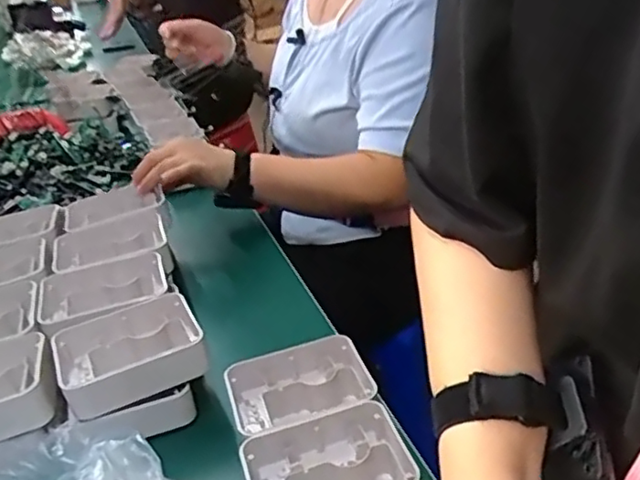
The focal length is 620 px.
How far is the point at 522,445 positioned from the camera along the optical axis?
297 millimetres

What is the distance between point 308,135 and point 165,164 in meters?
0.253

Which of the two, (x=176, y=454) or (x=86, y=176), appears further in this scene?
(x=86, y=176)

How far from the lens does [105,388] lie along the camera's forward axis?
53.3cm

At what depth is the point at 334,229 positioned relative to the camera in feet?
3.592

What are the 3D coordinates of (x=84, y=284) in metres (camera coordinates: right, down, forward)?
(-0.248, 0.048, 0.665)

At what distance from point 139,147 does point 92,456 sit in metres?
0.797

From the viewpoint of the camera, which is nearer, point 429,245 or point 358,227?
point 429,245

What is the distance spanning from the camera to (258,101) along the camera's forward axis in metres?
2.080

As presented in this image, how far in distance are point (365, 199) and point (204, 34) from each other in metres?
0.466

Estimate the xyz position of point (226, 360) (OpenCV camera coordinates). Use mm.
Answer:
(-127, 164, 842)

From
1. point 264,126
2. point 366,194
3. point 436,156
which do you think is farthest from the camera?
point 264,126

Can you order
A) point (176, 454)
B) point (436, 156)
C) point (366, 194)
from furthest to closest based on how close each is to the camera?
point (366, 194) > point (176, 454) > point (436, 156)

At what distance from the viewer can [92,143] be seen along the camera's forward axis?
3.623 feet

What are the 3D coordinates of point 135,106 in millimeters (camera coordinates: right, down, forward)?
(-370, -267, 1278)

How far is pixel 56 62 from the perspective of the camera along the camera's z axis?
1.688m

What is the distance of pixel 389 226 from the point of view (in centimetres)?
103.1

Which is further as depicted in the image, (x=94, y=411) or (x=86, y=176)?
(x=86, y=176)

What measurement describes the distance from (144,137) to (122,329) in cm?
66.7

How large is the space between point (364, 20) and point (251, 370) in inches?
21.05

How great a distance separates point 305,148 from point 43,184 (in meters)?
0.400

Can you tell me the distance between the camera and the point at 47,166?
0.980 metres

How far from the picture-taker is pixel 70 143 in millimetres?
1056
